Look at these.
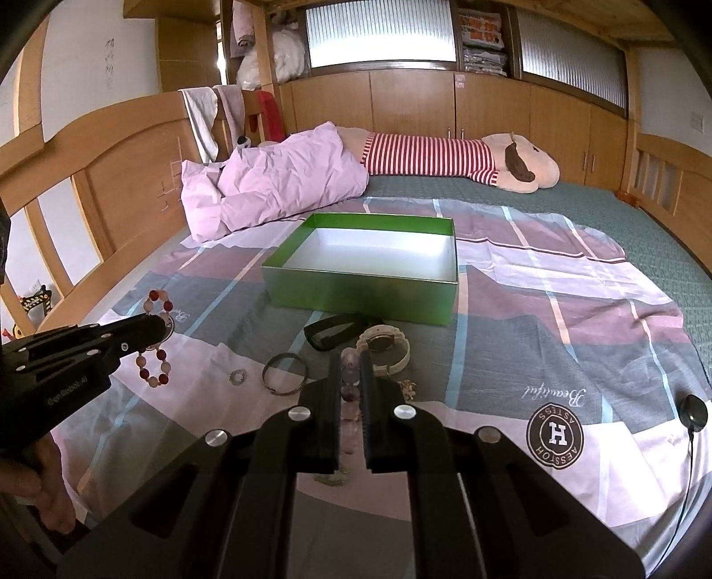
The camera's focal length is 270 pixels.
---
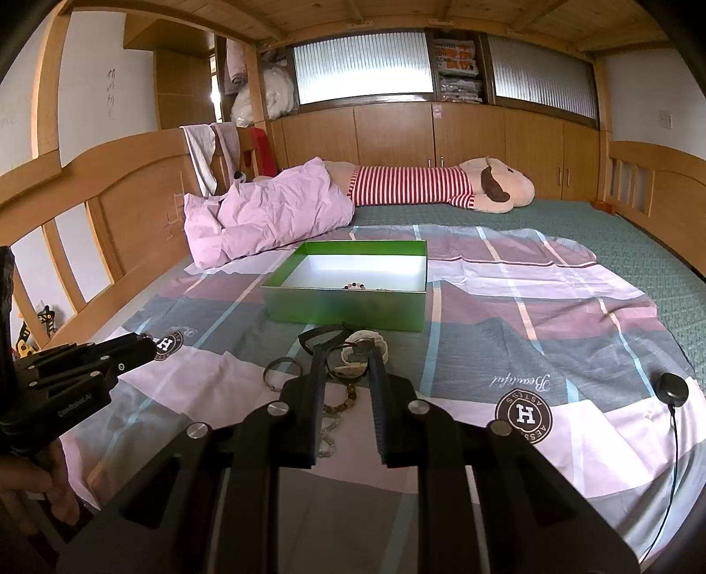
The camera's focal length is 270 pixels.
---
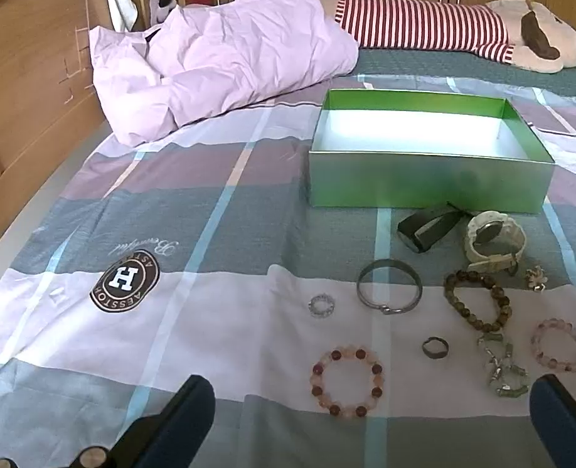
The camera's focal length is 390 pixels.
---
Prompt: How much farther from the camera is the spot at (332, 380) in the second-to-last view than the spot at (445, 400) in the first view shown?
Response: 0.082 meters

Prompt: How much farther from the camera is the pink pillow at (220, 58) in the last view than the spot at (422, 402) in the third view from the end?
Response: 0.396 meters

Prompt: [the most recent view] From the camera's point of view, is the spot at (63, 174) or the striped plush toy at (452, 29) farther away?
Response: the striped plush toy at (452, 29)

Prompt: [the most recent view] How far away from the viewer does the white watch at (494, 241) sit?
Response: 0.362 meters

